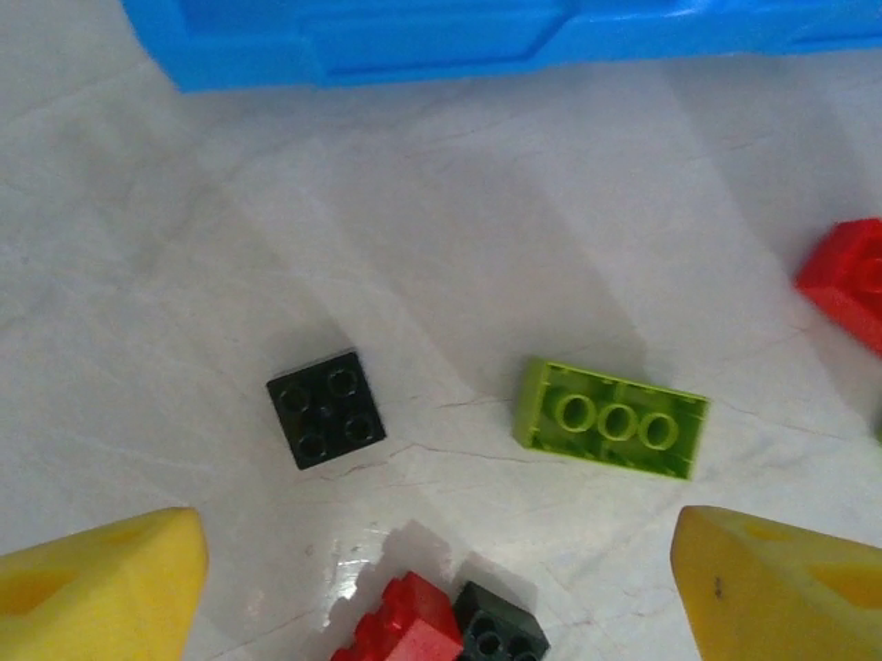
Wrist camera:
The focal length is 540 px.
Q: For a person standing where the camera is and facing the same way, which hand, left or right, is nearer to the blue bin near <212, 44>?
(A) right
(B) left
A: B
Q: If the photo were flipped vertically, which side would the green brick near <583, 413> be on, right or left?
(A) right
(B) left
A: A
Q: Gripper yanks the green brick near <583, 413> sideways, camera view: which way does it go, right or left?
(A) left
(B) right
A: A
